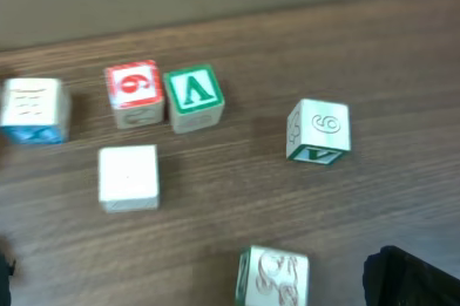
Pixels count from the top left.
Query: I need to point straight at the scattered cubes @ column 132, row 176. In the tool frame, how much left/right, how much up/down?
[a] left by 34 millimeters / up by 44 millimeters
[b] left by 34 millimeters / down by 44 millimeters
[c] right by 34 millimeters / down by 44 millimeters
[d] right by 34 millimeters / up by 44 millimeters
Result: [b]
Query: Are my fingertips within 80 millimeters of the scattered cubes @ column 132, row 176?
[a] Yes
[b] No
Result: [b]
